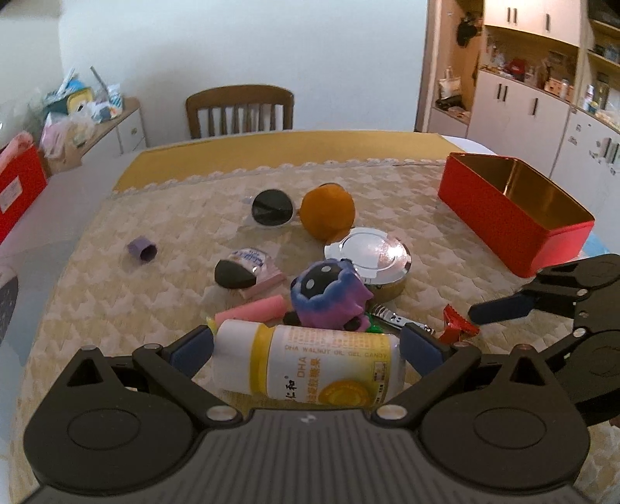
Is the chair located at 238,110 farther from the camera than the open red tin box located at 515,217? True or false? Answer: true
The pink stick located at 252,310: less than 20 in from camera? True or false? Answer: true
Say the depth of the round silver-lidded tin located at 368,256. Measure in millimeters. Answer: 235 mm
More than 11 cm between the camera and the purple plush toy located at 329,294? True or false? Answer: true
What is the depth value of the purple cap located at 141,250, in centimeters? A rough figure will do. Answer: 25 cm
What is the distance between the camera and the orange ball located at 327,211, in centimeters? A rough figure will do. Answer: 26 cm
